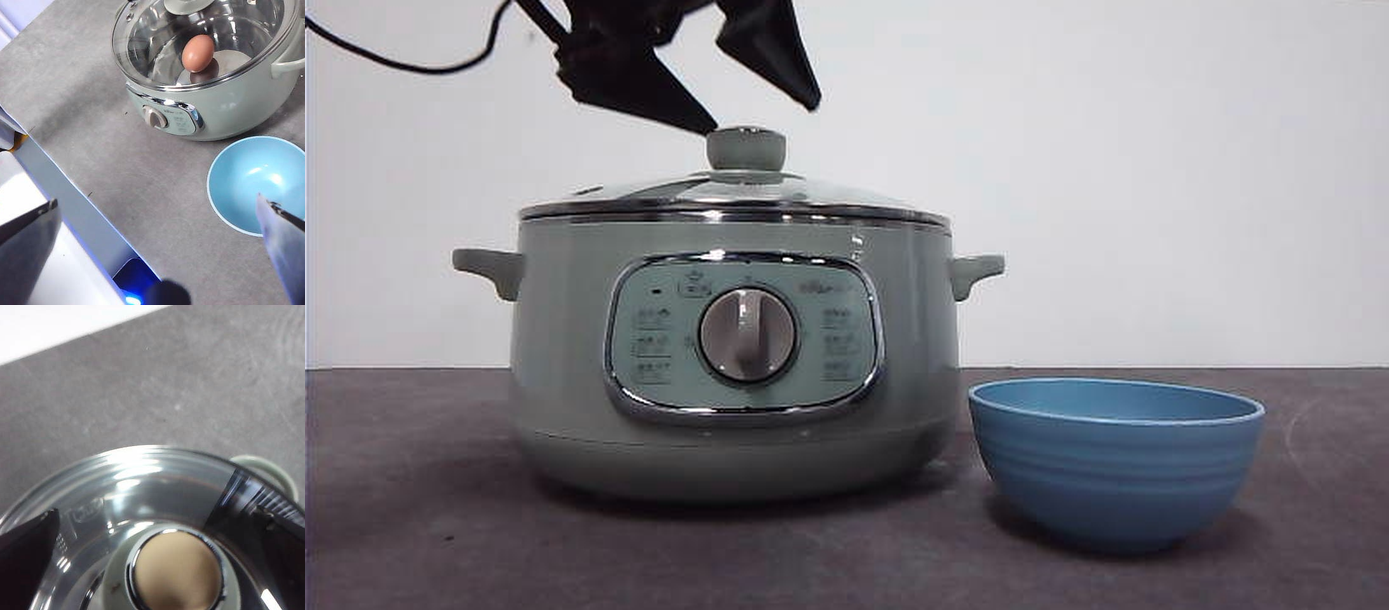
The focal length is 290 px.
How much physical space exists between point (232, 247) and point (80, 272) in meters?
0.219

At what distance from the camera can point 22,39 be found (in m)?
0.764

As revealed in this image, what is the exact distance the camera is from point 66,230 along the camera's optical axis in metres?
0.459

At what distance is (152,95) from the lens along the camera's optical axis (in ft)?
1.143

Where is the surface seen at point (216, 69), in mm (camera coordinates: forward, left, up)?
(441, -99, 128)

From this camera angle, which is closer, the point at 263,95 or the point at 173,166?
the point at 263,95

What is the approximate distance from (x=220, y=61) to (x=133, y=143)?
0.640 feet

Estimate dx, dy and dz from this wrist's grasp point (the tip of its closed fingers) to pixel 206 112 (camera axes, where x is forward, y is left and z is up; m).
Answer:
(0.207, -0.060, 0.074)

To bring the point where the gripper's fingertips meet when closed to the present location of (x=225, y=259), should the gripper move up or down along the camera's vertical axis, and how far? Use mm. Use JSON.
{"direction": "down", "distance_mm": 105}

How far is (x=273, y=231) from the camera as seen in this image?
0.117 meters

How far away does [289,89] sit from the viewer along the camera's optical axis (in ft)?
1.207

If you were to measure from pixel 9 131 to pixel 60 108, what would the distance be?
123.7 cm

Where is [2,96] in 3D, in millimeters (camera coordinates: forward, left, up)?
(677, 345, 129)

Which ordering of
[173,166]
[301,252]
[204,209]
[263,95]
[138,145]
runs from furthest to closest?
1. [138,145]
2. [173,166]
3. [204,209]
4. [263,95]
5. [301,252]

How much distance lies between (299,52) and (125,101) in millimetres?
301

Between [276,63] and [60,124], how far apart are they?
16.07 inches

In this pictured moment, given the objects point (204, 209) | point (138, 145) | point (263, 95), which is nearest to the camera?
point (263, 95)

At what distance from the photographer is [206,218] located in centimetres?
38.0

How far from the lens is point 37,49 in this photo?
0.715 metres

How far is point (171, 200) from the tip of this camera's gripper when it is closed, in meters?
0.280

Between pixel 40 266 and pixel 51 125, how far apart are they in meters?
0.497

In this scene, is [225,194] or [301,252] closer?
[301,252]

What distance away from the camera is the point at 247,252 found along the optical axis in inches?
13.55

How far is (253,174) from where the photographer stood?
37.0 cm

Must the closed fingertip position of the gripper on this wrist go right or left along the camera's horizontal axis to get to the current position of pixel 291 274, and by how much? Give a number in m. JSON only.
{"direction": "right", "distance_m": 0.047}

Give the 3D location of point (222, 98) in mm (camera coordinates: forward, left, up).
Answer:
(322, -79, 62)

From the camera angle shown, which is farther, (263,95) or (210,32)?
(210,32)
